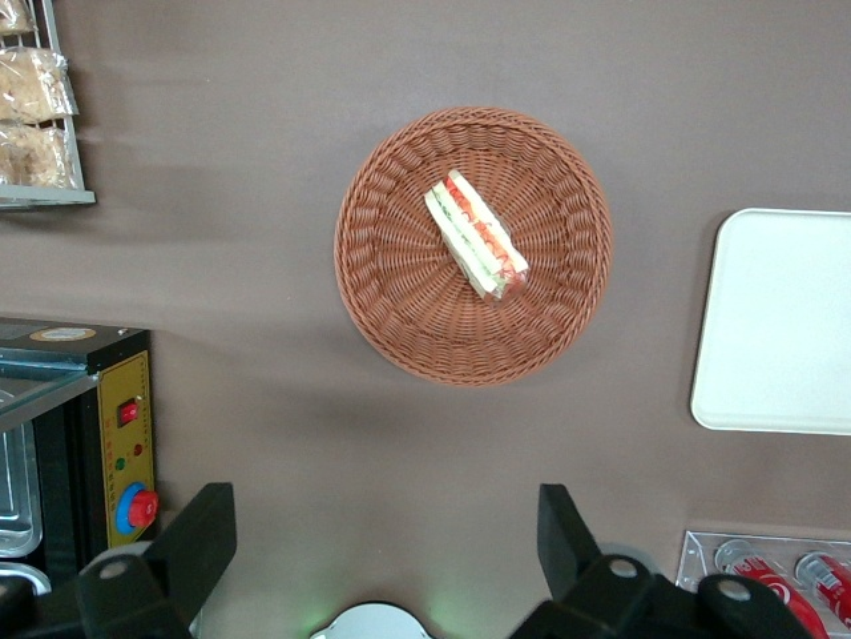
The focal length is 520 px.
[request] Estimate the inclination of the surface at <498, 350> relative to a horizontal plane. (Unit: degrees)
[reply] 47
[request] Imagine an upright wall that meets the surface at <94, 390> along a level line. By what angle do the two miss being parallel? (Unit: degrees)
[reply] 4
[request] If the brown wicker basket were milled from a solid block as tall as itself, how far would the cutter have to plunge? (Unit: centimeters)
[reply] 5
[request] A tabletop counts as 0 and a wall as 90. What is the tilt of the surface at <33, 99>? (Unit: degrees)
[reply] 3
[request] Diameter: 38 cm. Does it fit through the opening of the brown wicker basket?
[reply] no
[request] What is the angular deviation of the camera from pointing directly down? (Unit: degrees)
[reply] 12
